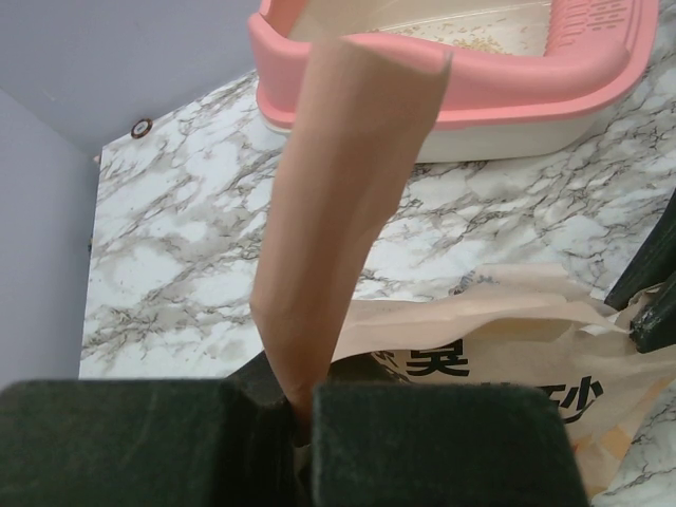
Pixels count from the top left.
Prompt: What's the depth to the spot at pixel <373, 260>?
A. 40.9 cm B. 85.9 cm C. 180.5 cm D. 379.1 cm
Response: A

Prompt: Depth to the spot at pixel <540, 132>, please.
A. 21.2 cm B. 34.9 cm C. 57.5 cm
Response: B

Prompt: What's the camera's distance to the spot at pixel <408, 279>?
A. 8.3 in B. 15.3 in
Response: B

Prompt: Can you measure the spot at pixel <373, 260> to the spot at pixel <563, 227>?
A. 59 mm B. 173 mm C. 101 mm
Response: B

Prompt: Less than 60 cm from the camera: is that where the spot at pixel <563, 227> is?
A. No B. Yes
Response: B

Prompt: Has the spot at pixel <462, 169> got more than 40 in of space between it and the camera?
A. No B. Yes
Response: A

